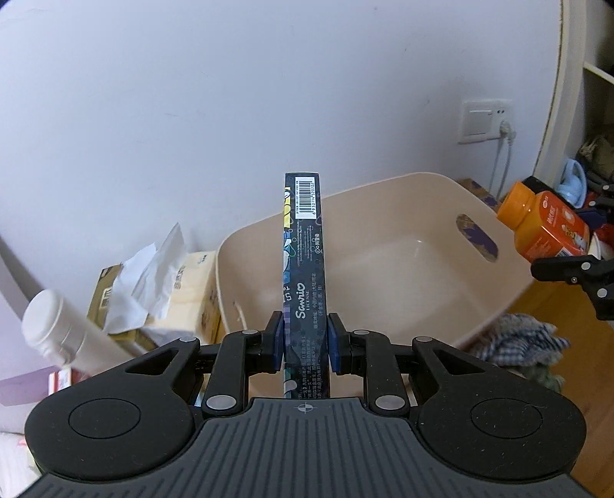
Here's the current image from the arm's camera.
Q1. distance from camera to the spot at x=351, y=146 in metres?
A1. About 0.37 m

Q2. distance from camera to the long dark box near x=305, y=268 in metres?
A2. About 0.14 m

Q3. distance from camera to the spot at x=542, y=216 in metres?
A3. About 0.13 m

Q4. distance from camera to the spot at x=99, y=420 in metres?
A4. About 0.04 m

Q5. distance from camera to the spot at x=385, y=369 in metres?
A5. About 0.08 m

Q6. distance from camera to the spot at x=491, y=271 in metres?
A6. About 0.29 m

